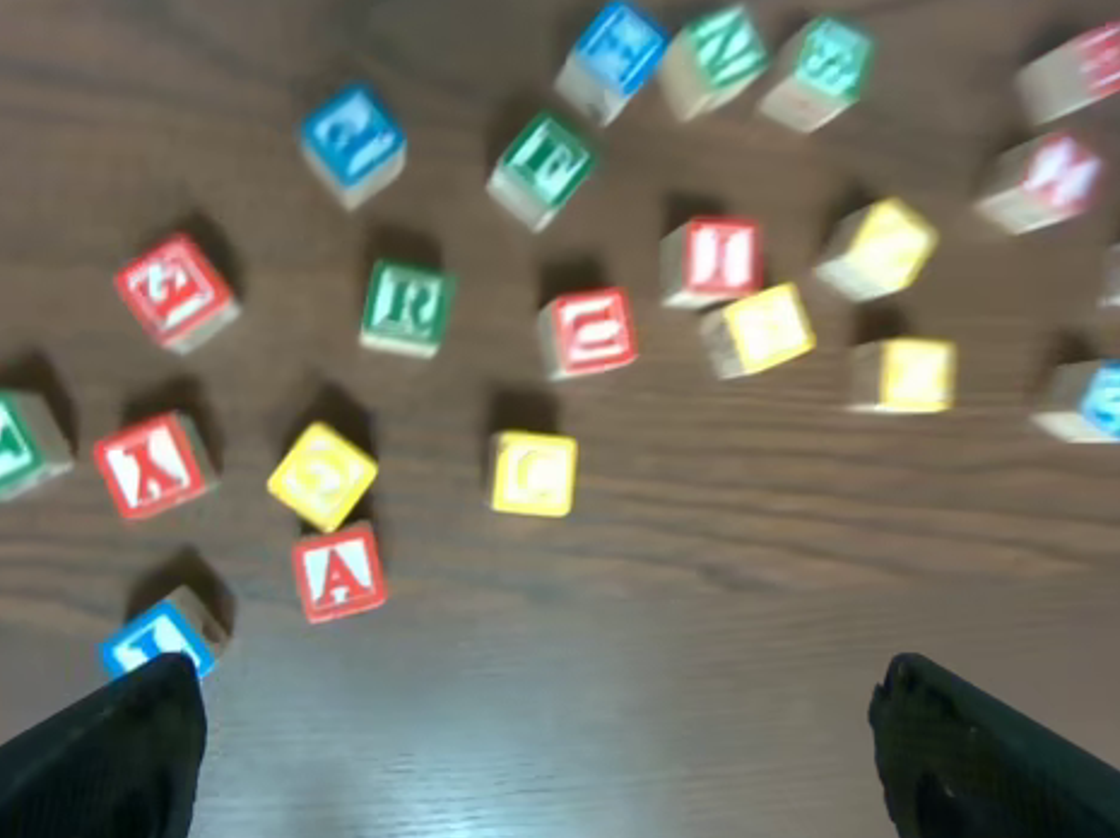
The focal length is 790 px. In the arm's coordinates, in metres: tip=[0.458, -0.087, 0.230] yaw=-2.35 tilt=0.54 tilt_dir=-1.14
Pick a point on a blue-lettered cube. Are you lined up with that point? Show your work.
Blue-lettered cube: pixel (620, 46)
Going straight down, the gripper lands at: (409, 529)
Offset right in the image: about 0.078 m
Offset up in the image: about 0.196 m
Image right, in the arm's axes = (cos(yaw), sin(yaw)) = (cos(-2.35), sin(-2.35)) = (-0.703, -0.711)
Image up, in the arm's axes = (-sin(yaw), cos(yaw)) = (0.711, -0.703)
Move = offset right * image right + offset up * image up = 0.078 * (-0.703, -0.711) + 0.196 * (0.711, -0.703) = (0.085, -0.193) m
New position = tip + move = (0.458, -0.087) + (0.085, -0.193) = (0.543, -0.280) m
Distance to move = sqrt(0.085^2 + (-0.193)^2) = 0.211 m
Lined up (within 0.02 m)? 0.211 >= 0.02, so no
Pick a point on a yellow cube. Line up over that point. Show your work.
Yellow cube: pixel (321, 480)
Going straight down, the gripper lands at: (409, 529)
Offset right in the image: about -0.035 m
Offset up in the image: about 0.021 m
Image right, in the arm's axes = (cos(yaw), sin(yaw)) = (cos(-2.35), sin(-2.35)) = (-0.703, -0.711)
Image up, in the arm's axes = (-sin(yaw), cos(yaw)) = (0.711, -0.703)
Move = offset right * image right + offset up * image up = -0.035 * (-0.703, -0.711) + 0.021 * (0.711, -0.703) = (0.040, 0.010) m
New position = tip + move = (0.458, -0.087) + (0.040, 0.010) = (0.498, -0.077) m
Distance to move = sqrt(0.040^2 + 0.010^2) = 0.041 m
Lined up before moving (within 0.02 m)? 0.041 >= 0.02, so no
